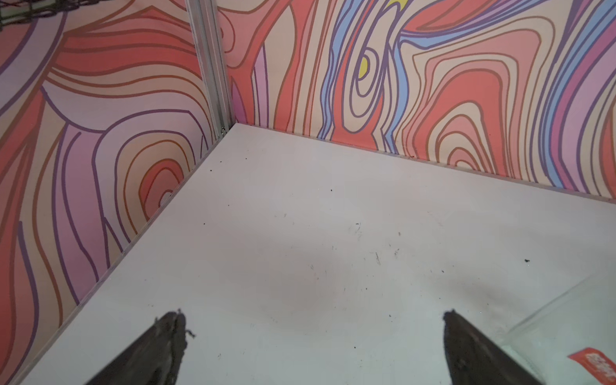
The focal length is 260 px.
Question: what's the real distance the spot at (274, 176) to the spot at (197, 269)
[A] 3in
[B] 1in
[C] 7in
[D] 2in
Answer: [C] 7in

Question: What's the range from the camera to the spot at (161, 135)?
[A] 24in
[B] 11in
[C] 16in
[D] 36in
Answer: [C] 16in

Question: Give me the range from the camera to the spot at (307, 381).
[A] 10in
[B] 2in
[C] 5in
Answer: [A] 10in

